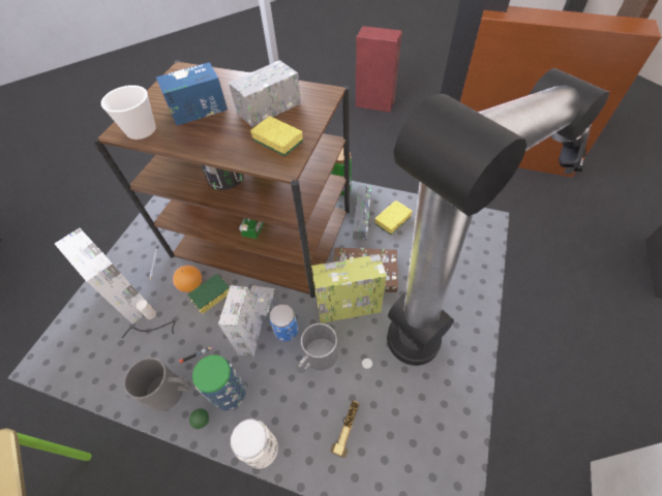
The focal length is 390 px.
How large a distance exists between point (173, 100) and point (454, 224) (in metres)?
0.62

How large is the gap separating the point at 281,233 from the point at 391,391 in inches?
18.62

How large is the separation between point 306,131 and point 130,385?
0.67 metres

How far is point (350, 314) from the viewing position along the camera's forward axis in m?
1.01

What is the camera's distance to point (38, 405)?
5.511 feet

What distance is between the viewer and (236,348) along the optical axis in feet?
3.09

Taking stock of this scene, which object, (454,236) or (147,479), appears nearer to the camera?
(454,236)

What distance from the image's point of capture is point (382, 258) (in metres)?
1.09

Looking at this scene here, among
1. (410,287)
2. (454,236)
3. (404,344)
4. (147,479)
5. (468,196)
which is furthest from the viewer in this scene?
(147,479)

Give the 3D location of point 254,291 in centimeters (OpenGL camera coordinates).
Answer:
(-20.6, -11.9, -104.9)

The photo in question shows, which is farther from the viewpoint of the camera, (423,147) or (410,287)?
(410,287)

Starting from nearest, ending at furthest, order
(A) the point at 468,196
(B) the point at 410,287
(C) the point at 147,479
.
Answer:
(A) the point at 468,196 → (B) the point at 410,287 → (C) the point at 147,479

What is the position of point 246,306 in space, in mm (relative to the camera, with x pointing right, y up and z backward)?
(-192, -133, -884)

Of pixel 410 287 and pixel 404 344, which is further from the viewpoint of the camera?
pixel 404 344

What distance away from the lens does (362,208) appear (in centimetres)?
119.5

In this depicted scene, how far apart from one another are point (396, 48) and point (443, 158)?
2326 mm

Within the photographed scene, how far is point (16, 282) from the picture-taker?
6.755ft

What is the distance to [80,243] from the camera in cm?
92.0

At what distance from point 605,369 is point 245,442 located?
164.9cm

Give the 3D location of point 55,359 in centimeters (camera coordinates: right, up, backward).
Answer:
(-70.4, -28.4, -99.0)

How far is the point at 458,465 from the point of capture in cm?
81.7

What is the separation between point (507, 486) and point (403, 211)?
1.11 m

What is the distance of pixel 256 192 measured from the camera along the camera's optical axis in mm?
903
